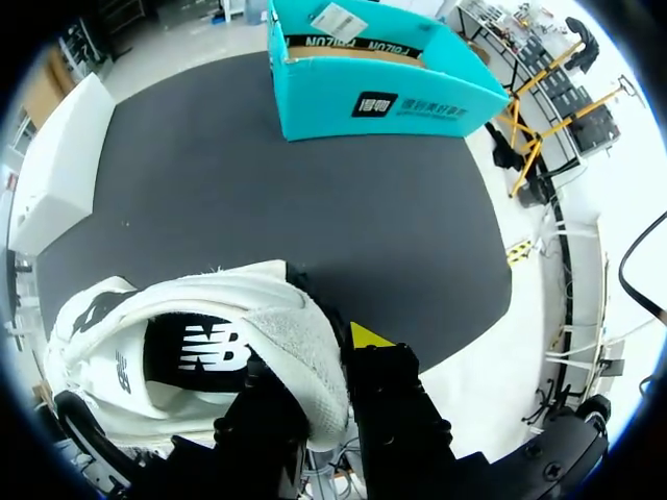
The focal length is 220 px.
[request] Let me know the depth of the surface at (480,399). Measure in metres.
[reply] 1.110 metres
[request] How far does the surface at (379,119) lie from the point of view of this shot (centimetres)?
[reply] 29.6 centimetres
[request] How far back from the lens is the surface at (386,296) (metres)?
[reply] 0.305 metres
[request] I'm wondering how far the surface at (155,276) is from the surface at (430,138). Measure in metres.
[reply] 0.535 metres
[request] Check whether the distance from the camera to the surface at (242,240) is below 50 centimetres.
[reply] yes
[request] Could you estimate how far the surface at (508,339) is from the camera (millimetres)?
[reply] 1218 millimetres
